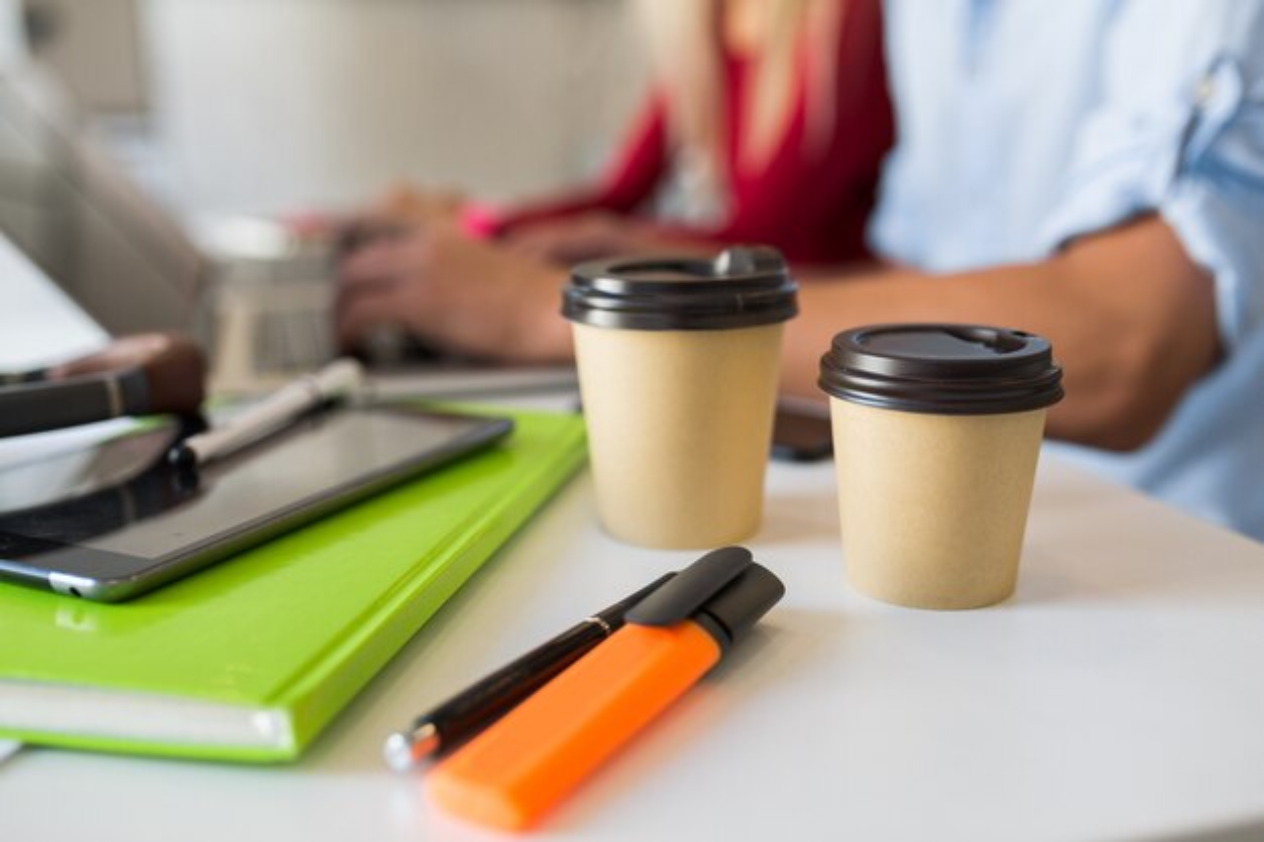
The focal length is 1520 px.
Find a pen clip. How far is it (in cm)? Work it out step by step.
Position in the image: (691, 588)
Edges: (633, 622), (750, 552)
Size in pixels = √((750 − 633)² + (622 − 552)²) = 136 px
True size ≈ 3.5 cm
Depth = focal length × true size / size in pixels = 1520 × 3.5 / 136 = 39.1 cm
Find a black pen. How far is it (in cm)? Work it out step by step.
Position in the image: (505, 687)
Edges: (388, 764), (675, 574)
Size in pixels = √((675 − 388)² + (764 − 574)²) = 344 px
True size ≈ 8.0 cm
Depth = focal length × true size / size in pixels = 1520 × 8.0 / 344 = 35.3 cm
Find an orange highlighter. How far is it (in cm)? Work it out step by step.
Position in the image: (606, 693)
Edges: (457, 814), (764, 568)
Size in pixels = √((764 − 457)² + (814 − 568)²) = 393 px
True size ≈ 9.3 cm
Depth = focal length × true size / size in pixels = 1520 × 9.3 / 393 = 36.0 cm
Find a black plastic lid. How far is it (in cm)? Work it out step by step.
Position in the image: (941, 370)
Edges: (820, 364), (1061, 374)
Size in pixels = √((1061 − 820)² + (374 − 364)²) = 241 px
True size ≈ 6.4 cm
Depth = focal length × true size / size in pixels = 1520 × 6.4 / 241 = 40.4 cm
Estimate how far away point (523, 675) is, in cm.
36.4
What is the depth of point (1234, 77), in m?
0.617
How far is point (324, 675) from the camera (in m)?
0.354
